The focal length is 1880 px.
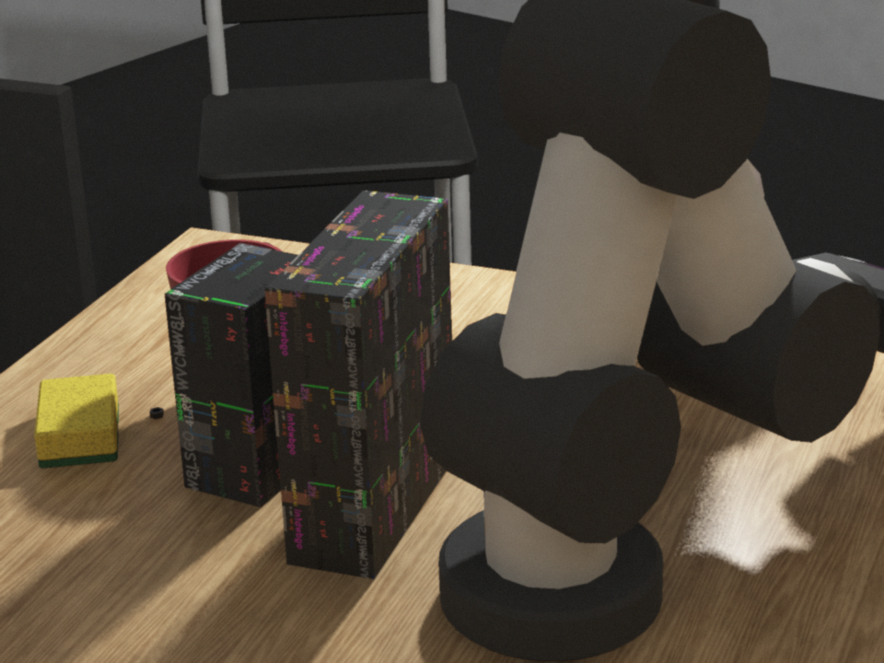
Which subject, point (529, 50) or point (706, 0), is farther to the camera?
point (706, 0)

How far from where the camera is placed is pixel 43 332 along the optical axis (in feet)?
9.639

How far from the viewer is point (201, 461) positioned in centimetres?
129.2

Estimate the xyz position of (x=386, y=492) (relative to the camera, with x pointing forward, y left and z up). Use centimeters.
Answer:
(120.1, 3.6, -10.3)

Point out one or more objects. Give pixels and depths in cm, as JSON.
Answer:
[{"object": "box", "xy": [226, 375], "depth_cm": 124.7}]

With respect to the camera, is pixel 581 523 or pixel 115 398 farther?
pixel 115 398

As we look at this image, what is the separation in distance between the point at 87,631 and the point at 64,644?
1.8 cm

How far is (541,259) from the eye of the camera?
3.514ft

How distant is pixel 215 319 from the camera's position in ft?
4.042

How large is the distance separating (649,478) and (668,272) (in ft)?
0.406

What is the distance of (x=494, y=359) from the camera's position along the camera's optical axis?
3.608 ft

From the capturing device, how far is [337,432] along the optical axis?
1.159m

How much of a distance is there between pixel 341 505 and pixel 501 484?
5.33 inches

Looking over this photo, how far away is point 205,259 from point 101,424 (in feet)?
0.506

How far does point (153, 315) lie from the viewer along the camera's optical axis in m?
1.564

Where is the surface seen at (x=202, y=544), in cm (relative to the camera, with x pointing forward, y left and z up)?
(124.4, 15.9, -14.1)

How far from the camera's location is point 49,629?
1.162 meters

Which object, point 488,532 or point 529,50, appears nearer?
point 529,50
